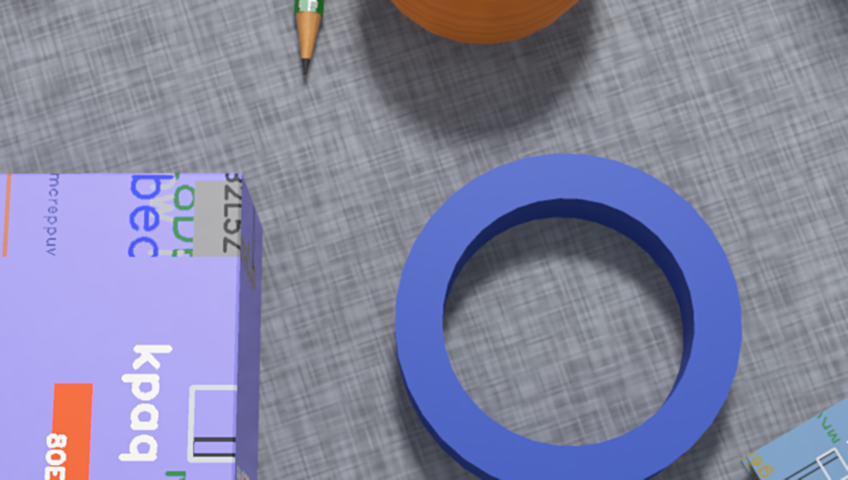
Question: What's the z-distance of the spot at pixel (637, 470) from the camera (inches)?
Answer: Around 20.5 inches.

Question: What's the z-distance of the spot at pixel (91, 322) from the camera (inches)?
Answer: Around 19.2 inches.

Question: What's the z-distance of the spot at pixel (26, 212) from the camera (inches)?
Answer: Around 19.5 inches.

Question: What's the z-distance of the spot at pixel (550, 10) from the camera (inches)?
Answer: Around 21.1 inches.

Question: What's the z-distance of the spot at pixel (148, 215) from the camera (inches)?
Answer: Around 19.5 inches.

